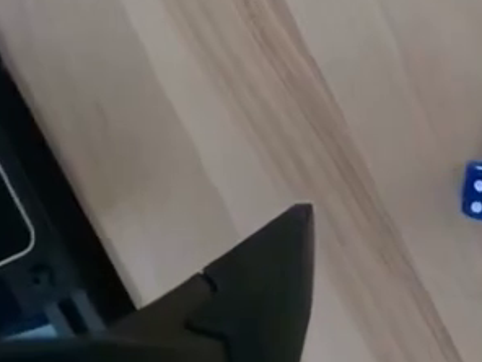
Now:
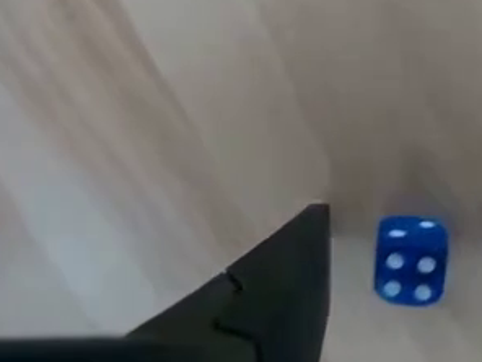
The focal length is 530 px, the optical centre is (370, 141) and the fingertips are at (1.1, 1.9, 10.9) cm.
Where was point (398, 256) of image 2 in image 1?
[481, 182]
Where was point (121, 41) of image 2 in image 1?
[287, 36]
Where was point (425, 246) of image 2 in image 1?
out of view
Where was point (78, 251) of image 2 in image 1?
[243, 193]
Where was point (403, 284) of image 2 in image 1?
out of view
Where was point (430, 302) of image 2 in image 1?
out of view
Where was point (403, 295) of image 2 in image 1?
out of view
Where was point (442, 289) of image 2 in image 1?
out of view
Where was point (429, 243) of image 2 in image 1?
out of view
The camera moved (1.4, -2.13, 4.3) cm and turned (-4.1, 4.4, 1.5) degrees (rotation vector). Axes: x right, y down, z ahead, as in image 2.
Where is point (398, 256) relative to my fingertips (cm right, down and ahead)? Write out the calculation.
In image 1: (481, 182)
Lens distortion: small
With the camera's turn undone = (481, 182) rotated by (4.1, -4.4, -1.5) degrees = (439, 141)
Disparity in y = 141 - 256 = -115 px
Pixels from centre = 141 - 141 = 0 px
Depth = (focal length * move down - pixels from centre * move ahead) / disparity = (530 * (-2.13) - 0 * 4.3) / (-115) = (-1128.9 - 0) / (-115) = -1128.9 / (-115) = 9.8 cm
Right of the camera = (x - centre x) * depth / focal length = (398 - 370) * 9.8 / 530 = 0.5 cm
Down from the camera = (y - centre y) * depth / focal length = (256 - 141) * 9.8 / 530 = 2.1 cm
From the fingertips = (right, down, depth) - fingertips = (0.5, 2.1, 9.8) - (1.1, 1.9, 10.9) = (-0.6, 0.2, -1.1) cm
Would closing now pinch that exact spot? yes
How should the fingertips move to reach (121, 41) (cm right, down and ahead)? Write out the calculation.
In image 1: (287, 36)
Lens distortion: small
With the camera's turn undone = (287, 36) rotated by (4.1, -4.4, -1.5) degrees = (240, -3)
Disparity in x = 240 - 121 = 119 px
Pixels from centre = 240 - 370 = -130 px
Depth = (focal length * move right - pixels from centre * move ahead) / disparity = (530 * 1.4 - (-130) * 4.3) / 119 = (742 - (-559)) / 119 = 1301 / 119 = 10.9 cm
Right of the camera = (x - centre x) * depth / focal length = (121 - 370) * 10.9 / 530 = -5.1 cm
Down from the camera = (y - centre y) * depth / focal length = (41 - 141) * 10.9 / 530 = -2.1 cm
From the fingertips = (right, down, depth) - fingertips = (-5.1, -2.1, 10.9) - (1.1, 1.9, 10.9) = (-6.2, -4.0, 0.0) cm
Would closing now pinch that exact spot? no
